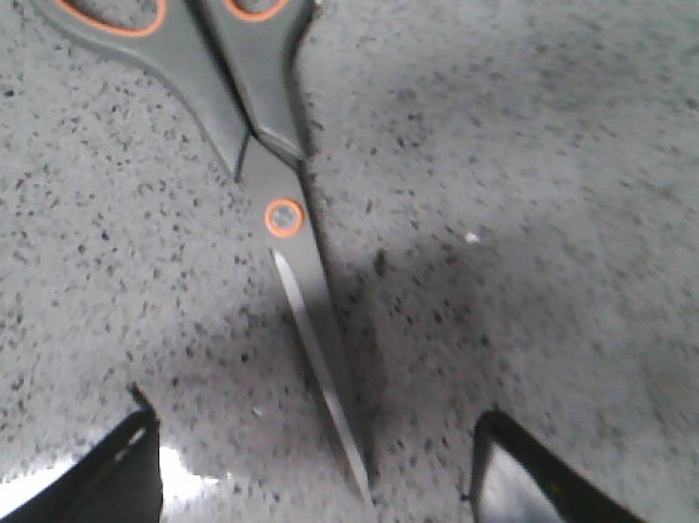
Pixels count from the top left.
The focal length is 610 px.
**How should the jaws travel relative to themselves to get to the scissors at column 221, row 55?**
left 2.9 cm, then up 7.1 cm, then forward 9.0 cm

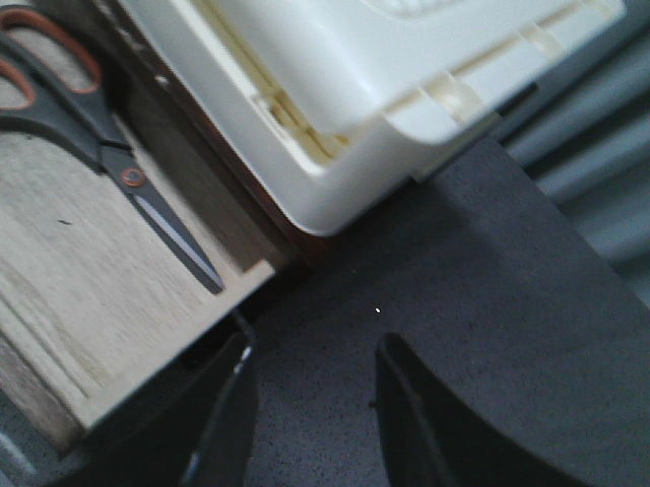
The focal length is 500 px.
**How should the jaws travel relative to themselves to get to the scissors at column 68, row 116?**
left 13.3 cm, then up 3.7 cm, then forward 16.7 cm

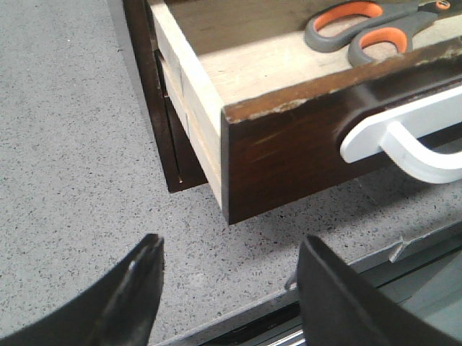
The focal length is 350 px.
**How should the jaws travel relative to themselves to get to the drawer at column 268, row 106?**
right 1.4 cm, then up 4.4 cm, then forward 3.0 cm

